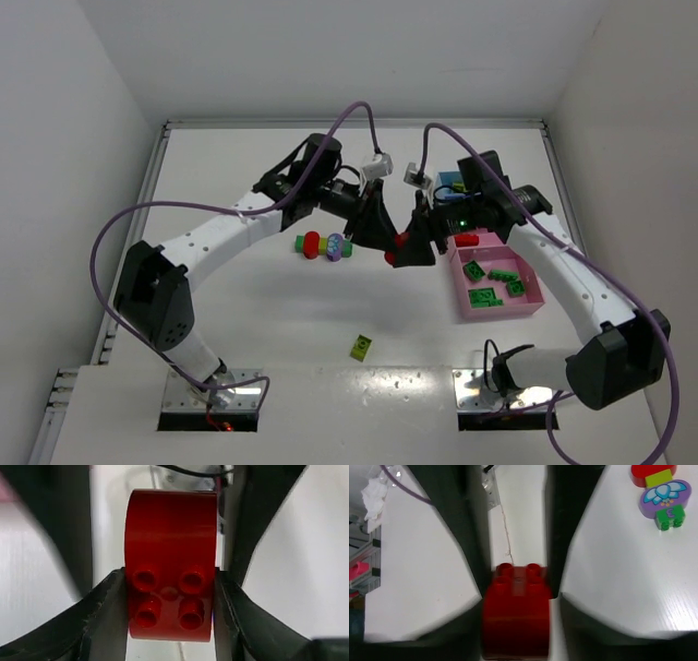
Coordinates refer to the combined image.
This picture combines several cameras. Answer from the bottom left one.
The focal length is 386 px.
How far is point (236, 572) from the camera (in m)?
0.150
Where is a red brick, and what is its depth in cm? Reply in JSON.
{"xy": [171, 538], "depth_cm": 13.3}
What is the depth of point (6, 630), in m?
0.351
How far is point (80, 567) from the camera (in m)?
0.148
